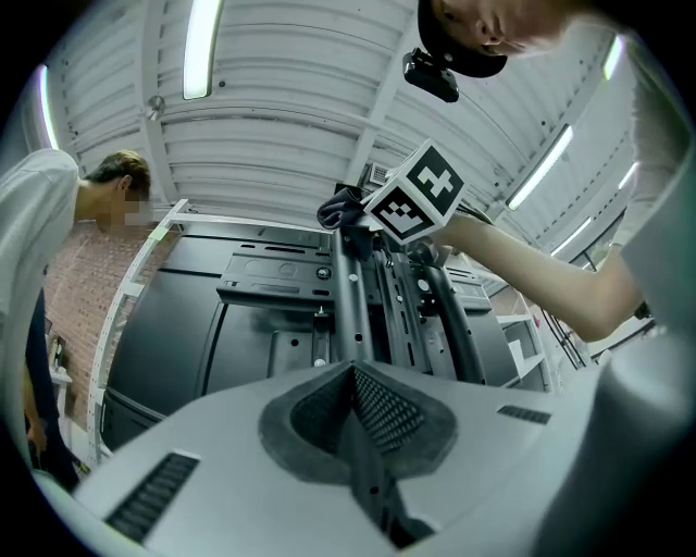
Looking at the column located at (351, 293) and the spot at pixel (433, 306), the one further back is the spot at pixel (433, 306).
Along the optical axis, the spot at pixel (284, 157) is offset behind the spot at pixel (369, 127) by 0.299 meters.
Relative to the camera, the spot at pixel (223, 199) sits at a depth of 1.523 meters.
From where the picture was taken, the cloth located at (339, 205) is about 0.246 meters away.
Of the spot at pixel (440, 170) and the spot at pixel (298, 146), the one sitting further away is the spot at pixel (298, 146).
